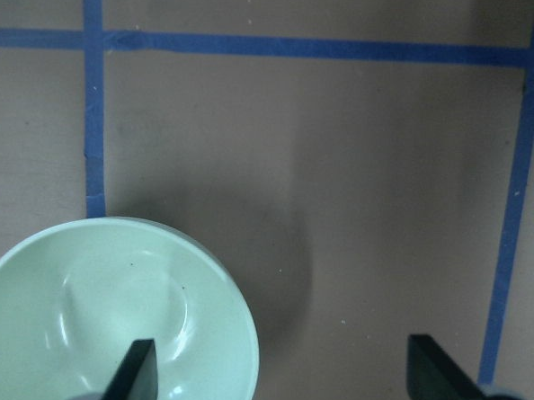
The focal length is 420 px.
Estimate how much forward motion is left before the fingertips come level with the green bowl at pixel (x=85, y=288). Tell me briefly.
Approx. 7.2 cm.
Is the green bowl at pixel (x=85, y=288) on the gripper's line, within 5 cm? Yes or no?
No
